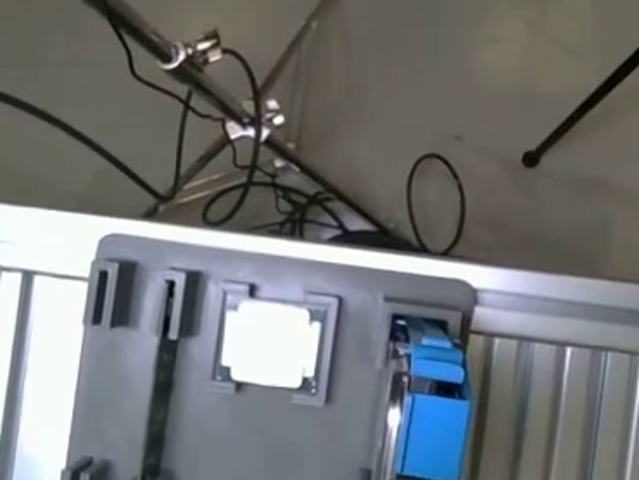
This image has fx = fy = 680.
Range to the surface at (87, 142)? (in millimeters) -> Looking through the camera, the surface at (87, 142) is about 1252 mm away.
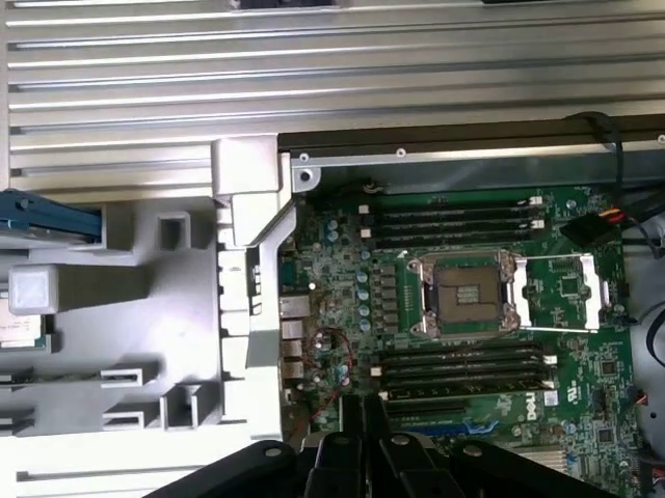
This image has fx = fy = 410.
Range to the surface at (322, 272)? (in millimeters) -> Looking through the camera, the surface at (322, 272) is about 357 mm away.
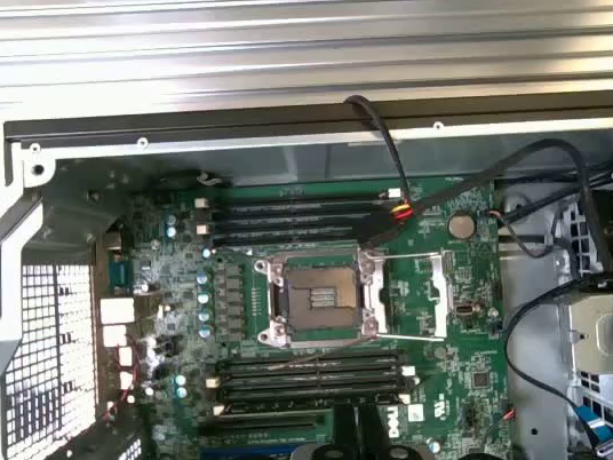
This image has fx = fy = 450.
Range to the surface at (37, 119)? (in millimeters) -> Looking through the camera, the surface at (37, 119) is about 215 mm away.
